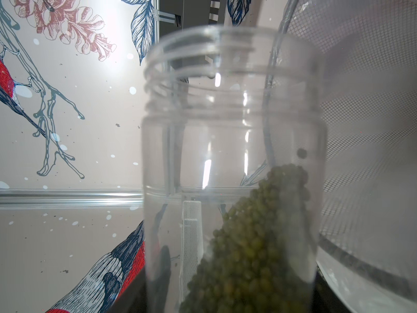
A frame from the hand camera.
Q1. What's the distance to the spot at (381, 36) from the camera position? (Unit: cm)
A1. 17.6

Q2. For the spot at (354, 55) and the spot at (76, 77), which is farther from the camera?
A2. spot at (76, 77)

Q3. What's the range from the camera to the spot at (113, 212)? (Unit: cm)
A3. 57.1

